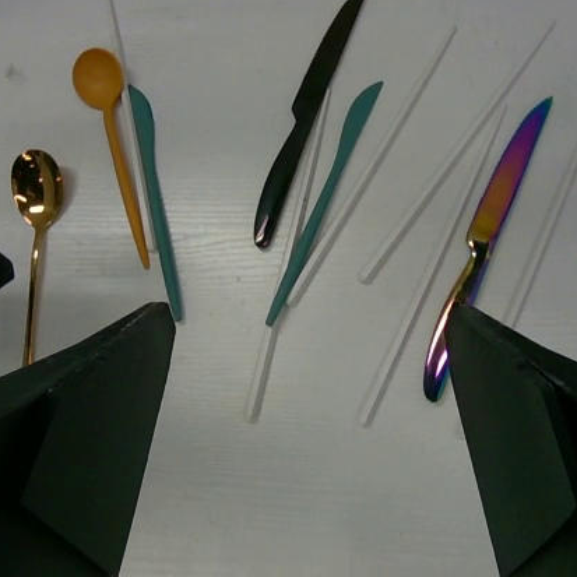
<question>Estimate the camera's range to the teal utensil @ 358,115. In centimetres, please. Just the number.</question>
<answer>38.4</answer>
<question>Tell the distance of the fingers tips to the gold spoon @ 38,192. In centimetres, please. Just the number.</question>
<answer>30.4</answer>
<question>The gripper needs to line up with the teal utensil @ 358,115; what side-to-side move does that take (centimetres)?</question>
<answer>right 3.5</answer>
